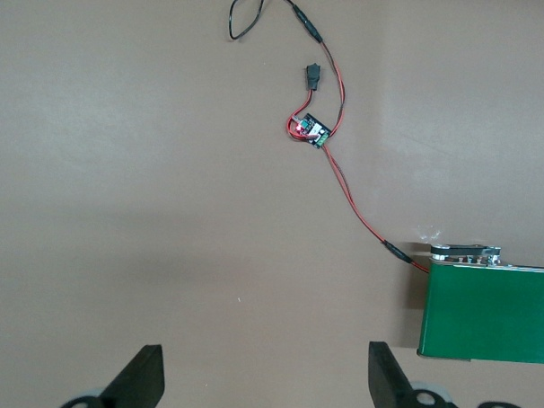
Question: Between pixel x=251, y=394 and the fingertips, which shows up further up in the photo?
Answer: In the photo, the fingertips appear further up.

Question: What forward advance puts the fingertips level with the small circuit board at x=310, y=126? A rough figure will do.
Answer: About 16 inches, forward only.

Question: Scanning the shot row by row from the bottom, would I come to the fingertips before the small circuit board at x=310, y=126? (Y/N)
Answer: Y.

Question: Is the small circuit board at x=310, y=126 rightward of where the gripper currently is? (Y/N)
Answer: Y

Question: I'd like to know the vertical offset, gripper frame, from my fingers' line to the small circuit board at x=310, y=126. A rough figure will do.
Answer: The small circuit board at x=310, y=126 is 7 inches up.

